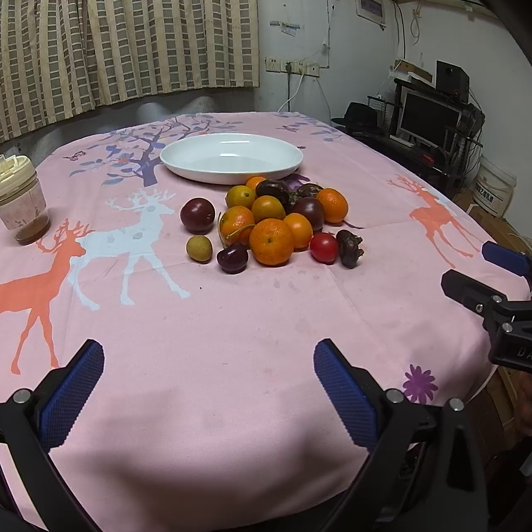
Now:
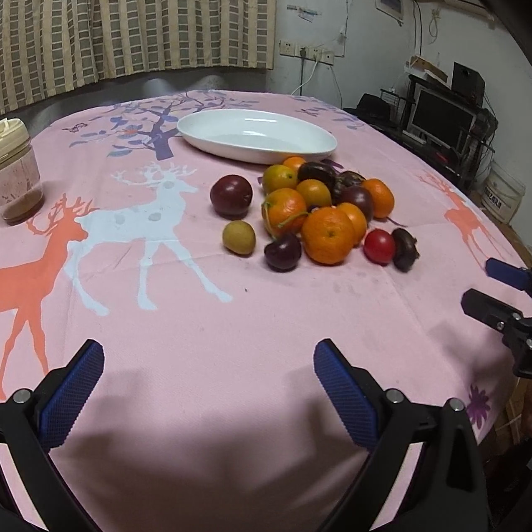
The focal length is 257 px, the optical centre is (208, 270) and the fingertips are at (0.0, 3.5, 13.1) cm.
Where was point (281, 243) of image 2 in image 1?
[229, 250]
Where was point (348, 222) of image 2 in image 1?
[288, 229]
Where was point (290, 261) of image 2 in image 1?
[237, 264]
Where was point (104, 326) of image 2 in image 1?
[96, 318]
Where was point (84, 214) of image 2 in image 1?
[83, 235]
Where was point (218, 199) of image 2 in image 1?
[186, 219]
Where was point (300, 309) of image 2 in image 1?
[242, 301]
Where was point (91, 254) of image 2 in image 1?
[87, 267]
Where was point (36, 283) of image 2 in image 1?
[45, 289]
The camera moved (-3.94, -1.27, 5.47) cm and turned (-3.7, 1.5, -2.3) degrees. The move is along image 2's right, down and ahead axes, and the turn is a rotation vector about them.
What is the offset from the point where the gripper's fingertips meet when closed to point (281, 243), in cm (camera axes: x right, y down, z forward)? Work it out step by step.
Same point in image 1: (229, 250)
Lens distortion: small
Corrected for the turn = (229, 250) rotated by (3.7, -1.5, 2.3) degrees = (223, 234)
Parallax in x = 223 - 281 = -58 px
Pixels from centre = 223 - 208 = 15 px
Depth = (focal length * move right - pixels from centre * move ahead) / parallax = (257 * (-3.94) - 15 * 5.47) / (-58) = (-1012.58 - 82.05) / (-58) = -1094.63 / (-58) = 18.9 cm
Right of the camera ~ 5.5 cm
Down from the camera ~ -2.1 cm
Offset = (right, down, depth) - fingertips = (5.5, -2.1, 18.9) - (0.0, 3.5, 13.1) = (5.5, -5.6, 5.8) cm
Between the fingers? no
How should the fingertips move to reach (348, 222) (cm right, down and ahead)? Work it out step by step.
Same point in image 1: (288, 229)
Lens distortion: too large to triangulate
Depth ~ 17.7 cm
Right of the camera ~ 11.0 cm
Down from the camera ~ -3.8 cm
Offset = (right, down, depth) - fingertips = (11.0, -3.8, 17.7) - (0.0, 3.5, 13.1) = (11.0, -7.3, 4.6) cm
Between the fingers? no
